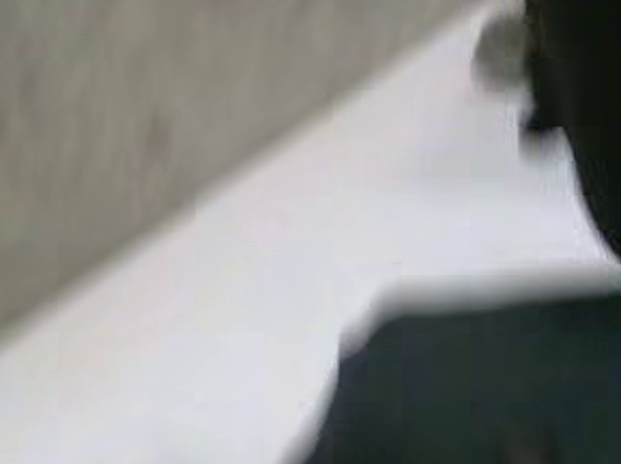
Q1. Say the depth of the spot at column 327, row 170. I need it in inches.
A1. 26.3 in

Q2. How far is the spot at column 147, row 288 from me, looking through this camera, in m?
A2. 0.613 m

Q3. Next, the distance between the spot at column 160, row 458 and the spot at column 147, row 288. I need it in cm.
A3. 21.8 cm

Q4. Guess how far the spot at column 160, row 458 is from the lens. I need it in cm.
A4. 41.1 cm

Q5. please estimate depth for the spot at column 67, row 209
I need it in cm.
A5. 66.9 cm

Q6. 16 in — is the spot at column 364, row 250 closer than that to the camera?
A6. nope

